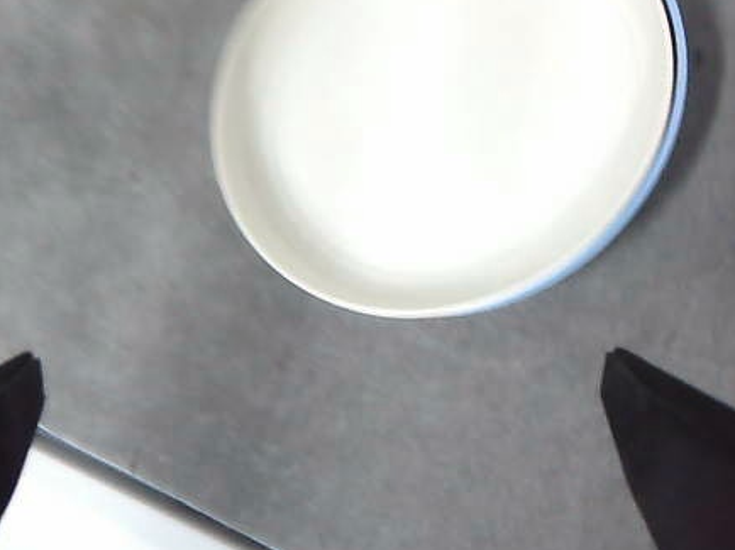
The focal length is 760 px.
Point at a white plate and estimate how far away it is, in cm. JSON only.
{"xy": [449, 85], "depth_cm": 35.5}
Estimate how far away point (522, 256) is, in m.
0.316
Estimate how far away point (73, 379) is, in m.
0.436
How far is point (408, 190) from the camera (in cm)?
35.2
